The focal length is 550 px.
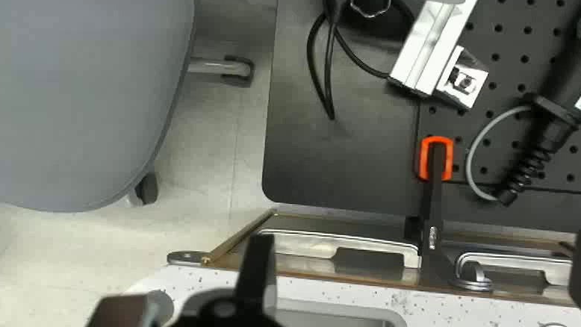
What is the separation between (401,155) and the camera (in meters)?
0.503

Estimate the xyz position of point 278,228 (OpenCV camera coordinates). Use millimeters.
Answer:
(-18, 106, 883)

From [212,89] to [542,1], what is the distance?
849 mm

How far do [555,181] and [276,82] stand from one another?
0.270 m

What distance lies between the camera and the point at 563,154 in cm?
47.6

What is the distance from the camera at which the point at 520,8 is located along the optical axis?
1.555 feet

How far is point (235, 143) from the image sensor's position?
122.3cm

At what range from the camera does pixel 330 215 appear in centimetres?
116.0

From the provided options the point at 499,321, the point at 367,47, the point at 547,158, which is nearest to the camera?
the point at 547,158

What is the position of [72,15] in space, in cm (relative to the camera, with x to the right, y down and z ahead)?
(-30.6, -20.9, 81.4)

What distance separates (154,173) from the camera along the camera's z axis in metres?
1.259

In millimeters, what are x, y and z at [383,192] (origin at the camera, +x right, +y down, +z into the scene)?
(88, 27, 508)

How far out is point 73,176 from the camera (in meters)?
0.822

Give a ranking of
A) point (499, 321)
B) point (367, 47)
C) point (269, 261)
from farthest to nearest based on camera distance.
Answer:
point (499, 321) → point (367, 47) → point (269, 261)

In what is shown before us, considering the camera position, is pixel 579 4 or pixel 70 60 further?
pixel 70 60

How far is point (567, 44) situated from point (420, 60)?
0.134 metres

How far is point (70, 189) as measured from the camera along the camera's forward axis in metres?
0.825

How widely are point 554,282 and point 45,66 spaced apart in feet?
2.572

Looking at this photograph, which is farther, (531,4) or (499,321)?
(499,321)

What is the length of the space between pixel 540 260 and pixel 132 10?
0.674m

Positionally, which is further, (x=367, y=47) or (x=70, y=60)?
(x=70, y=60)

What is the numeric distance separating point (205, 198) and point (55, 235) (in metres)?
0.369

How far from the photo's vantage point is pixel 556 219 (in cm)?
48.4
